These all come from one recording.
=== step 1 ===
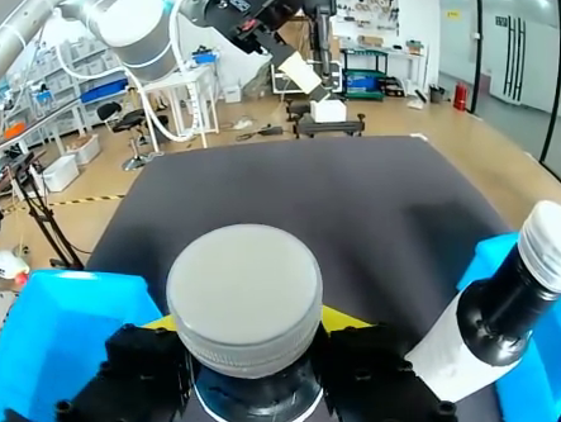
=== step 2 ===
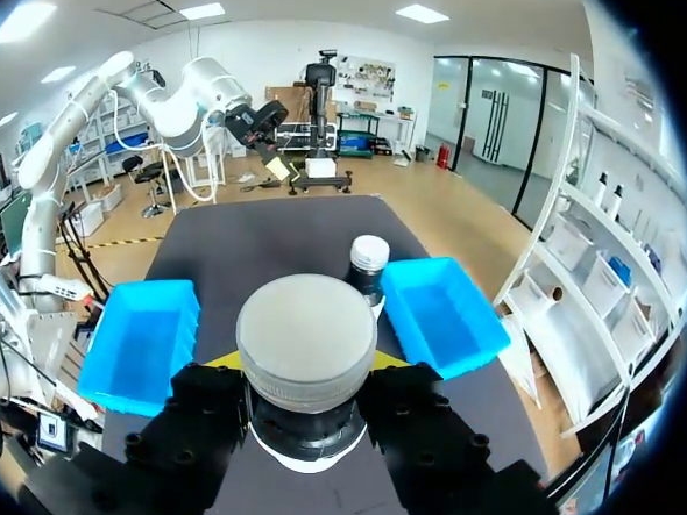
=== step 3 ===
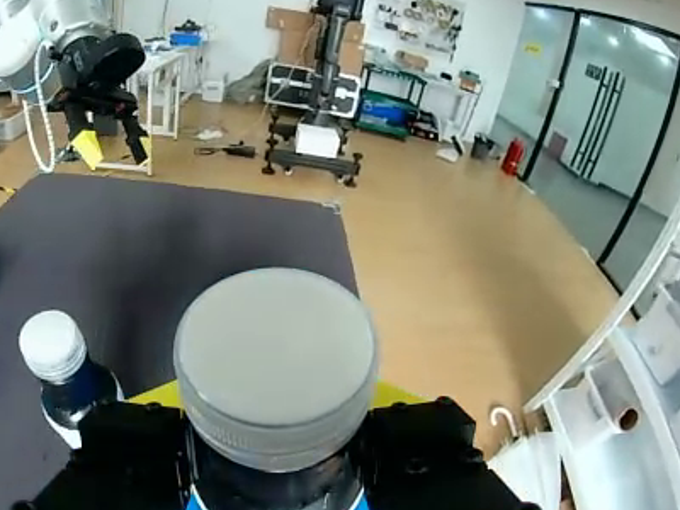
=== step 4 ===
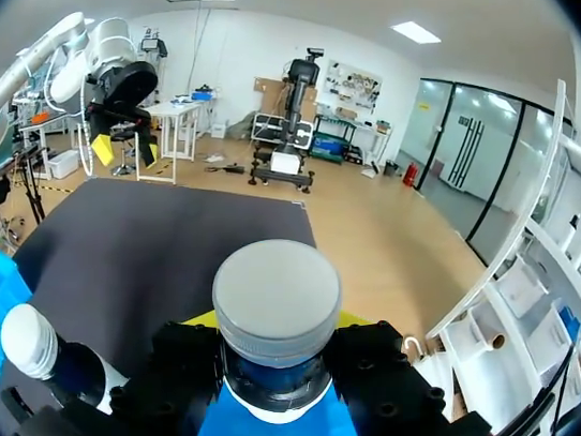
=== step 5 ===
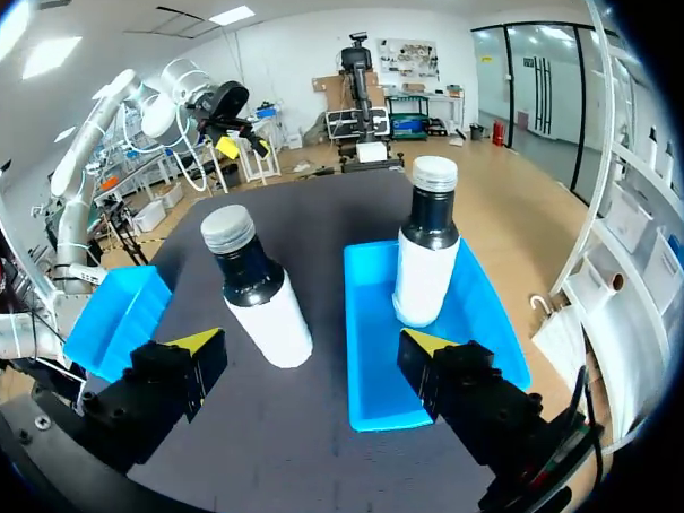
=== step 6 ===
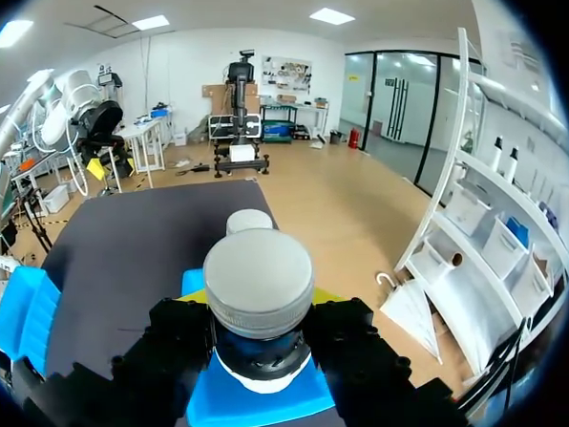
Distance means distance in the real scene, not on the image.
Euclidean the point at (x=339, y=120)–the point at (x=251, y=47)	261.2 cm
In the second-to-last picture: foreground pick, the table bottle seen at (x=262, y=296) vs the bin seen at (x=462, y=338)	The table bottle
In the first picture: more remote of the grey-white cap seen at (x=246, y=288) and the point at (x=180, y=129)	The point at (x=180, y=129)
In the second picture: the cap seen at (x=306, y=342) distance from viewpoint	6.8 cm
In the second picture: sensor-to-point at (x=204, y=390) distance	6.6 cm
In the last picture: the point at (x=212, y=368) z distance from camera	20.5 cm
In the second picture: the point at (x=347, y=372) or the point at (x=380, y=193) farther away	The point at (x=380, y=193)
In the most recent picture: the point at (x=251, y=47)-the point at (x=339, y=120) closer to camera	The point at (x=251, y=47)
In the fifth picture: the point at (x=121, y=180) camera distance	183.7 cm
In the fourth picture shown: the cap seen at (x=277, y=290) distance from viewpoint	6.8 cm
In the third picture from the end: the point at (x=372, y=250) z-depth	187.5 cm
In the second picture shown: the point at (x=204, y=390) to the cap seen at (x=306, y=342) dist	4.2 cm
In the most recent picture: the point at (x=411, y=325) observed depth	95.3 cm
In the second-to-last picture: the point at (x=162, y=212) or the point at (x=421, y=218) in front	The point at (x=421, y=218)
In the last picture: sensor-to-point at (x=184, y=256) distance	37.6 cm
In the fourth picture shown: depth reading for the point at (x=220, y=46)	288.5 cm
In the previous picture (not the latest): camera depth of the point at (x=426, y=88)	324.5 cm
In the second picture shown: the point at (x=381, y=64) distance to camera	330.6 cm
